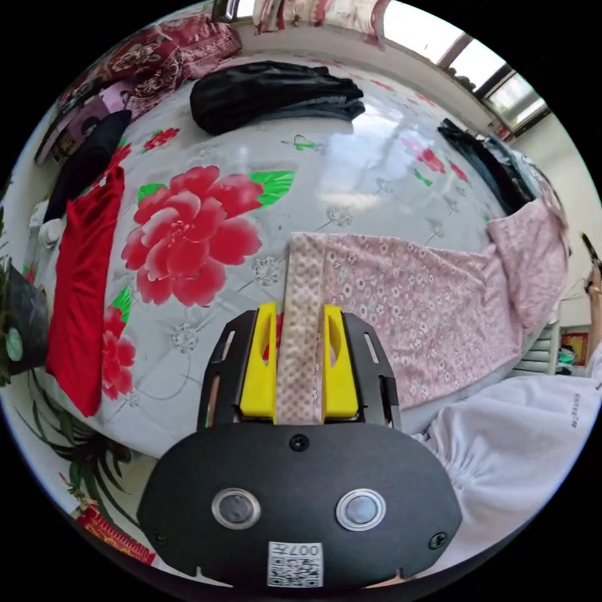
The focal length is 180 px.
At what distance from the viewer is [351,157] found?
230 mm

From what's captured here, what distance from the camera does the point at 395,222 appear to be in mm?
223

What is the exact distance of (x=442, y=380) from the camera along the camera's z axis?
195 mm

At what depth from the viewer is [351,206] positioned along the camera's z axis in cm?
21.3

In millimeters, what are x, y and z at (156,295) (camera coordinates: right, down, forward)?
(-170, -13, 164)

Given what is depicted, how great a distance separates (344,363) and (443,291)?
0.253 metres

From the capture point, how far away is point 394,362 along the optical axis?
198 millimetres

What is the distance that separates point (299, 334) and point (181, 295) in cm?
13.8

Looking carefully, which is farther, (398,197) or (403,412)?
(398,197)

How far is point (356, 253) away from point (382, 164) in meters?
0.212

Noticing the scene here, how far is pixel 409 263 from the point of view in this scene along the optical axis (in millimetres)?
208

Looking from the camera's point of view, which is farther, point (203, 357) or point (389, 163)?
point (389, 163)

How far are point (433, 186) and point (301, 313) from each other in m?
0.386

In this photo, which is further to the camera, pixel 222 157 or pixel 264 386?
pixel 222 157

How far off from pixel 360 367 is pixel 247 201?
0.711ft

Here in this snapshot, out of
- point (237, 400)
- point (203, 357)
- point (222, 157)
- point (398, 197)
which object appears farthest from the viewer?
point (398, 197)

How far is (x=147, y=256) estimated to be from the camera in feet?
0.543

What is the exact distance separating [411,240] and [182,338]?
32.5 centimetres

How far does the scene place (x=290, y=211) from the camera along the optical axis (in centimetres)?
19.8

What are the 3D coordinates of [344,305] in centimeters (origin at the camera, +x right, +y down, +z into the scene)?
(4.8, -0.2, 19.9)

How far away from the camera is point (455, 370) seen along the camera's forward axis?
201 mm

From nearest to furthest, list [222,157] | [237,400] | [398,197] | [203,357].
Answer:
[237,400], [203,357], [222,157], [398,197]

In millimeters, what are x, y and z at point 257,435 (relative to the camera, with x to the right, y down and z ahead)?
(-14, 42, 47)
